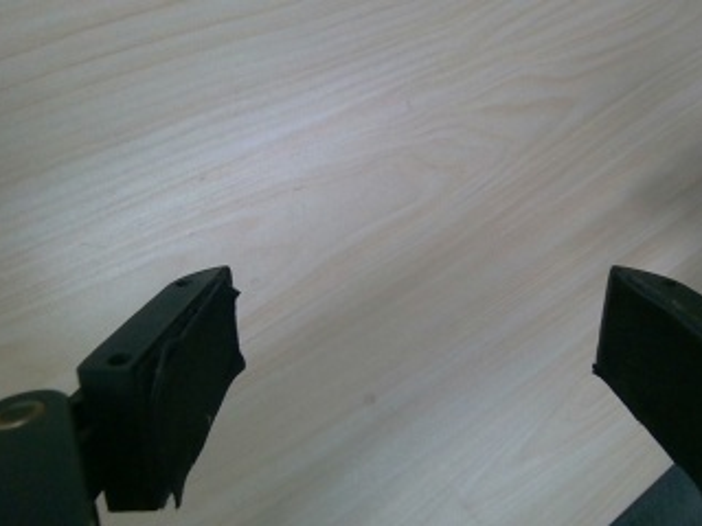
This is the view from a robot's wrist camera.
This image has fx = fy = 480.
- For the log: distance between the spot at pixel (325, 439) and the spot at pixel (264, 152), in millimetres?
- The distance is about 146 millimetres.
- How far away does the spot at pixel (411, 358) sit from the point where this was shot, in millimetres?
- About 253 millimetres.
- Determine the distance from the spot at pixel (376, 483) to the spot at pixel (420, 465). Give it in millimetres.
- About 25 millimetres apart.
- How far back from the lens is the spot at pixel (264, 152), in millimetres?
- 238 millimetres, roughly.
